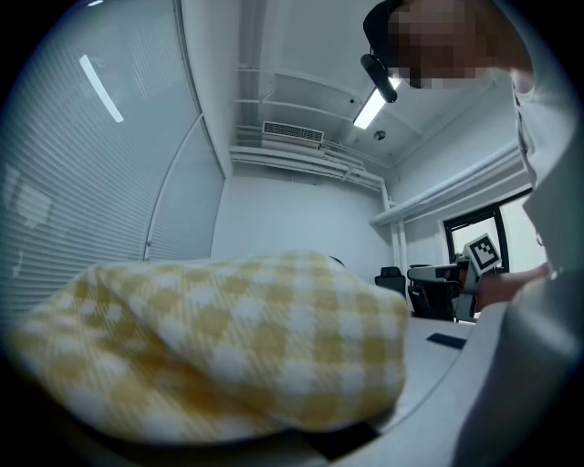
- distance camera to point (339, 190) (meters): 2.672
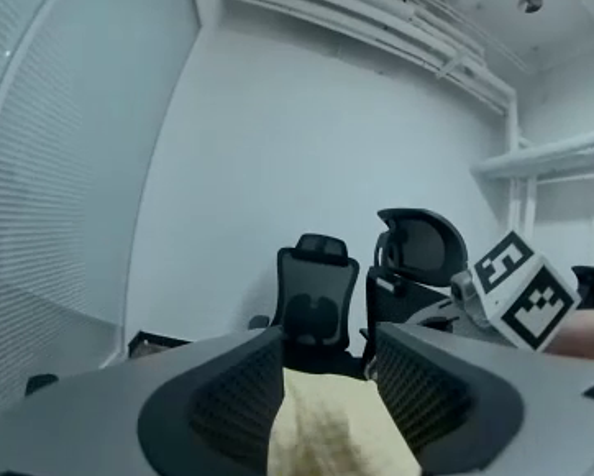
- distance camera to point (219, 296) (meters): 1.734
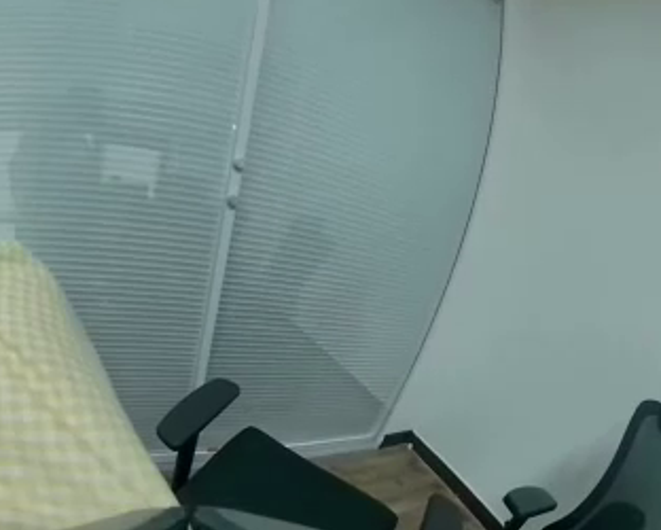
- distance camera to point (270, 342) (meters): 1.124
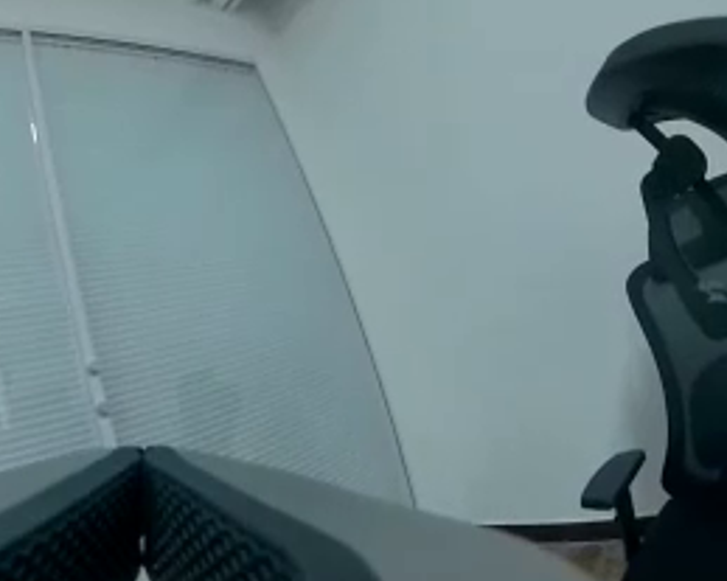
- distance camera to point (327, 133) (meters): 1.911
